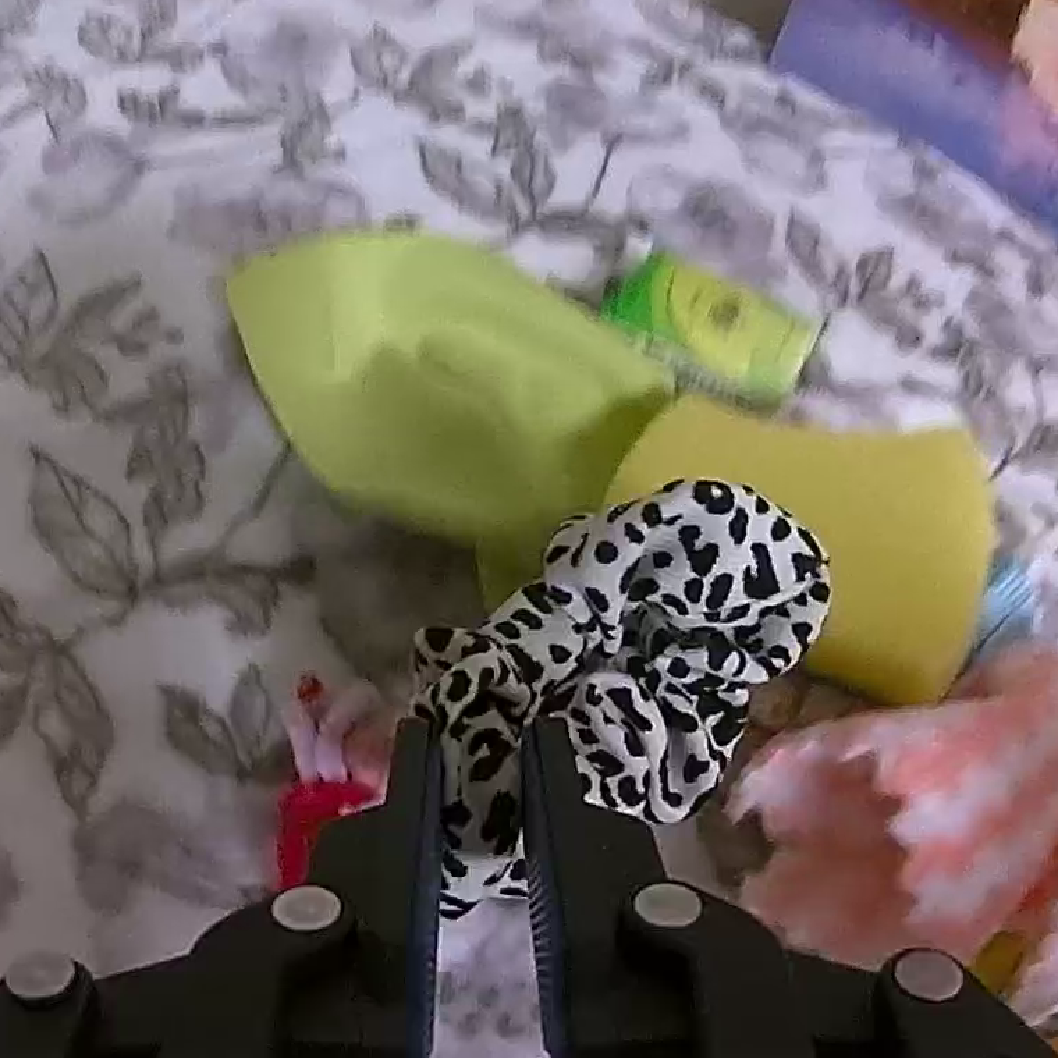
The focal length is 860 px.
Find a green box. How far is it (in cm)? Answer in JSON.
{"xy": [710, 327], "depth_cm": 25.7}
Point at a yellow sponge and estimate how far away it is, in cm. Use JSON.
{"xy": [879, 517], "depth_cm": 18.7}
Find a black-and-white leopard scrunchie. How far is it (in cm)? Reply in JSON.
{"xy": [654, 624], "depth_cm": 14.6}
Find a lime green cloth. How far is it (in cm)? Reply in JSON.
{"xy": [429, 389], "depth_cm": 24.9}
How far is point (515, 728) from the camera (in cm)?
12.4
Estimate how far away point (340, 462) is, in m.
0.238
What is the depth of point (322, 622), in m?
0.225
